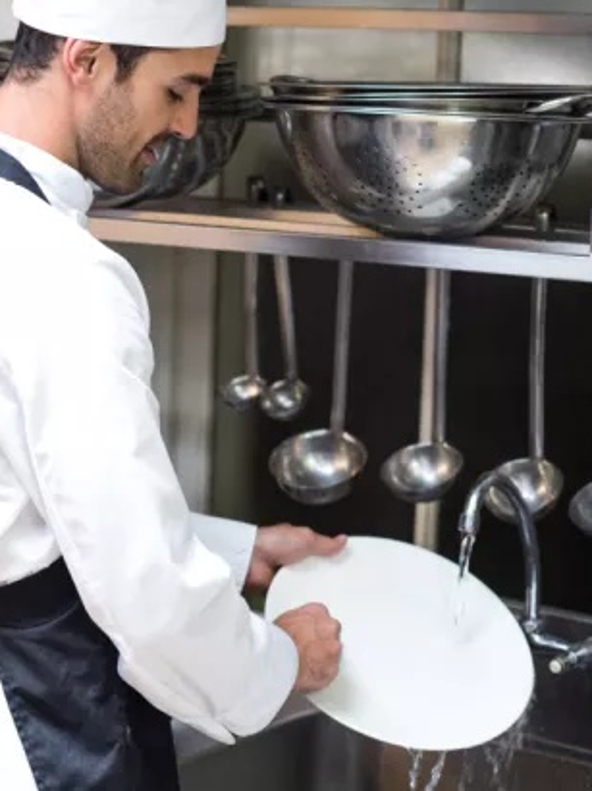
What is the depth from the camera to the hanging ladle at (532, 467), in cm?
361.4
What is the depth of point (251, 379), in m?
3.943
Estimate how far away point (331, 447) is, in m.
3.774
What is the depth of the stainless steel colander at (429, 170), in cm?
324.0
